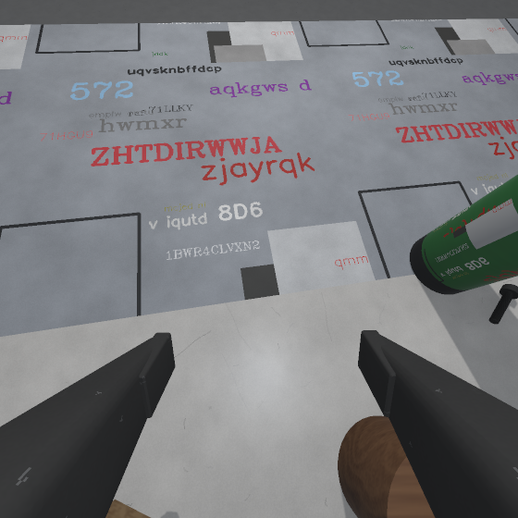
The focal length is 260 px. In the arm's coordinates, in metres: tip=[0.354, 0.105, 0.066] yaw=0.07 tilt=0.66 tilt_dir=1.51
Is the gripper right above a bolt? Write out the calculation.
Bolt: pixel (503, 302)
Going straight down, the gripper lands at: (253, 352)
Offset right in the picture ≈ 0.189 m
Offset up in the picture ≈ 0.033 m
Picture right, in the arm's axes = (cos(yaw), sin(yaw)) = (cos(0.07), sin(0.07)) = (0.998, 0.070)
Picture up, in the arm's axes = (-sin(yaw), cos(yaw)) = (-0.070, 0.998)
Move = offset right × picture right + offset up × picture up = 0.189 × (0.998, 0.070) + 0.033 × (-0.070, 0.998) = (0.186, 0.046) m
Goal = tip + move = (0.354, 0.105) + (0.186, 0.046) = (0.540, 0.151) m
Distance to move = √(0.186² + 0.046²) = 0.192 m
Lined up (within 0.02 m)? 0.192 ≥ 0.02, so no
